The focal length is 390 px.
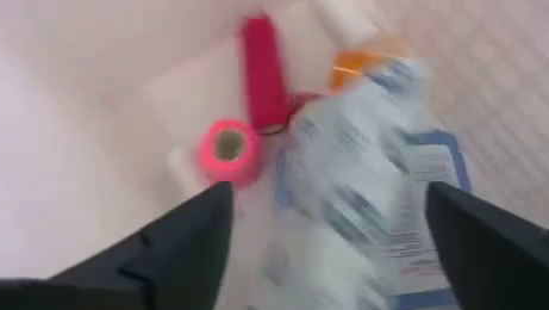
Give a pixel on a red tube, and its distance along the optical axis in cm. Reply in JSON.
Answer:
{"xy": [261, 74], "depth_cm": 35.5}

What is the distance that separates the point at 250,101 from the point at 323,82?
79 mm

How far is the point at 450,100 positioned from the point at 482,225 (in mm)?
293

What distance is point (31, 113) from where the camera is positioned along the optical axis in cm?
24.1

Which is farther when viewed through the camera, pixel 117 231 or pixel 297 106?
pixel 297 106

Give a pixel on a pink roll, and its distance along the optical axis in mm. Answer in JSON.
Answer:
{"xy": [226, 150], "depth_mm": 323}

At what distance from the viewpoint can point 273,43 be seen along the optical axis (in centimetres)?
36.9

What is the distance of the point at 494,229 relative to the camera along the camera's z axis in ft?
0.241

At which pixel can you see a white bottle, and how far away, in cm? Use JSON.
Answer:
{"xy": [339, 6], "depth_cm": 38.6}

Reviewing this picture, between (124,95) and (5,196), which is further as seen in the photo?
(124,95)

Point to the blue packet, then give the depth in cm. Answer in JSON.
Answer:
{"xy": [409, 236], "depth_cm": 29.0}

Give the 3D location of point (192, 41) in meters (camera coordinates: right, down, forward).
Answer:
(-0.078, -0.110, 0.374)

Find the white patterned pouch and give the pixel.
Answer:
[354, 198]

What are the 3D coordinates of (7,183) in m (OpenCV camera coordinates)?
(-0.126, 0.013, 0.193)

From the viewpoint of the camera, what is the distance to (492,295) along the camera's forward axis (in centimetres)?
7.6

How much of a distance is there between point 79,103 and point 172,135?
0.288 ft

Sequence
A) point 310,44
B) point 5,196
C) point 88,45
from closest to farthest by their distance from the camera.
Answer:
1. point 5,196
2. point 88,45
3. point 310,44

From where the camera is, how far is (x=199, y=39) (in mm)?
377

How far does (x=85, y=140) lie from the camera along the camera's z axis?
29.3cm

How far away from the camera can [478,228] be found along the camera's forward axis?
0.078 meters

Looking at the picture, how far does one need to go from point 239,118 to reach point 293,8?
133mm

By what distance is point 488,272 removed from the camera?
2.99 inches
